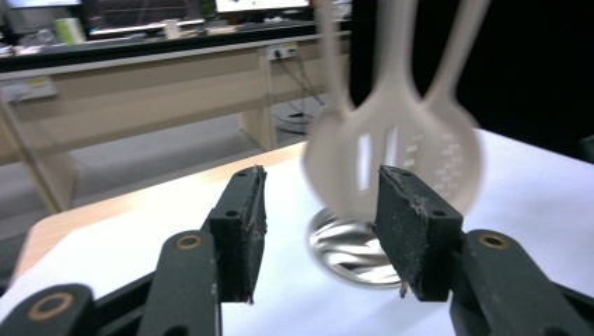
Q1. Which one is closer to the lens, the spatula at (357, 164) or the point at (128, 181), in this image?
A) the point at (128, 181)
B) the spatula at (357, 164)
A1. B) the spatula at (357, 164)

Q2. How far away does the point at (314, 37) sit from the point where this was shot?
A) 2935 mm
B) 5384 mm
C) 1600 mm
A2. C) 1600 mm

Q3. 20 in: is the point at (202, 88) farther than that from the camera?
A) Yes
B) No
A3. A) Yes

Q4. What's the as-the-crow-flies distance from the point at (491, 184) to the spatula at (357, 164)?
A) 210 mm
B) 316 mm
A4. B) 316 mm

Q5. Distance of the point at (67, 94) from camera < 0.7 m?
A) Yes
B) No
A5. B) No

